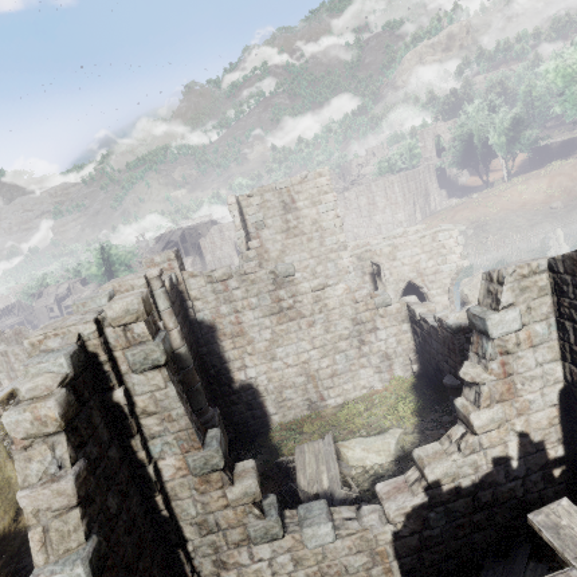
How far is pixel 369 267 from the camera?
2331cm

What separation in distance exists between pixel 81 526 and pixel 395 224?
46.1 m

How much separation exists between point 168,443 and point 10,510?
341 inches

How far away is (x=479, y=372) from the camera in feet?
29.0

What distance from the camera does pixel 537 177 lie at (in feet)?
163

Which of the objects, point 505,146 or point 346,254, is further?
point 505,146

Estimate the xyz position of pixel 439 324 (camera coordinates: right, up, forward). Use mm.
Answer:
(4842, -1173, 13961)

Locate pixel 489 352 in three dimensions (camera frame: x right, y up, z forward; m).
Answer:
(4.02, -1.30, 8.74)

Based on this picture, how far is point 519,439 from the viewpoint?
29.9ft

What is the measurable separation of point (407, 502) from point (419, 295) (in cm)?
1907

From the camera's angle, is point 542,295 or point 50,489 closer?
point 50,489

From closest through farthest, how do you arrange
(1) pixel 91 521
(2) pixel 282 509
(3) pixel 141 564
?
(1) pixel 91 521
(3) pixel 141 564
(2) pixel 282 509

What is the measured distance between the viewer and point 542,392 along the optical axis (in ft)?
29.5

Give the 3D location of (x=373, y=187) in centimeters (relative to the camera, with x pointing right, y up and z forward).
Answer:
(944, 1122, 4855)

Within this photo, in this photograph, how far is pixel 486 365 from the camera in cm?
879

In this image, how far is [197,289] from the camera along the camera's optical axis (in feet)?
56.1

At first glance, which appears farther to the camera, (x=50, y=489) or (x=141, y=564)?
(x=141, y=564)

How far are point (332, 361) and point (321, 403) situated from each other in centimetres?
193

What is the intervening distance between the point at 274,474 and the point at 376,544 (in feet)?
21.9

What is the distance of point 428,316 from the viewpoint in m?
16.5

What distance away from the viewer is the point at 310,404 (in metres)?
18.4

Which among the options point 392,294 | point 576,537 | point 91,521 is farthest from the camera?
point 392,294

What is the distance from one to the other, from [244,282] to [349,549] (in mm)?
10459
